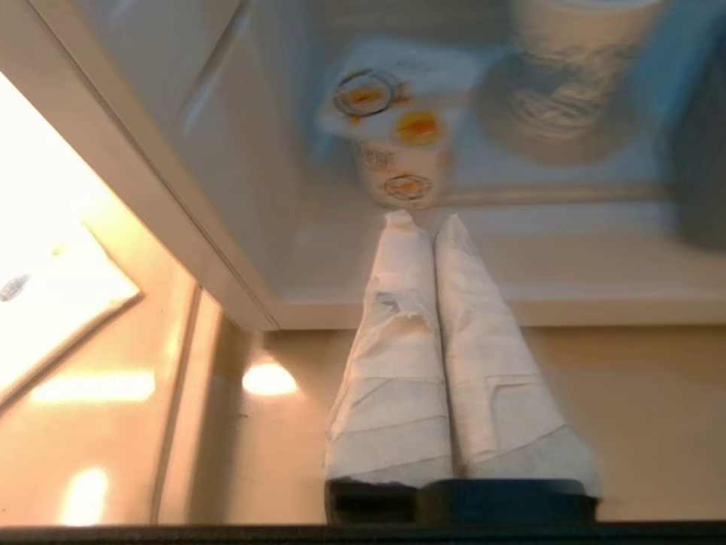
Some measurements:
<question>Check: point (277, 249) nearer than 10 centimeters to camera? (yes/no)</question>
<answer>No</answer>
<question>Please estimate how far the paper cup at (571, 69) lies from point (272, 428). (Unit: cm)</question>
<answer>24.2 centimeters</answer>
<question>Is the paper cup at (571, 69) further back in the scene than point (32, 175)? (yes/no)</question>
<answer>No</answer>
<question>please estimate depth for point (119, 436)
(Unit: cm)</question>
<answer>28.8 centimeters</answer>
